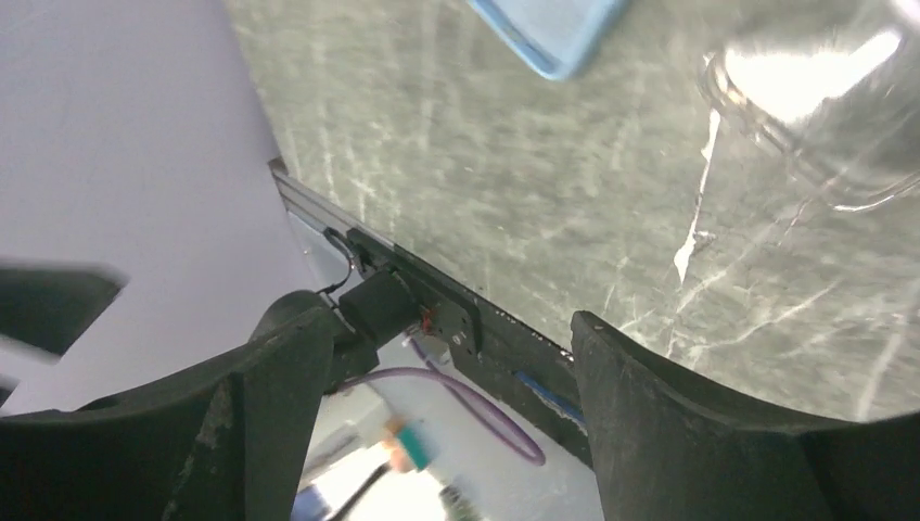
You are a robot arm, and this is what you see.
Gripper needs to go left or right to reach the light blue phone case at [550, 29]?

Right, no doubt.

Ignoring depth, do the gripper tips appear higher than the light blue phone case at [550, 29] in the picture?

No.

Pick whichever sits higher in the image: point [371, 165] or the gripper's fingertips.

Point [371, 165] is higher in the image.

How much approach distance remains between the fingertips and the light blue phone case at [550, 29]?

About 5.3 in.

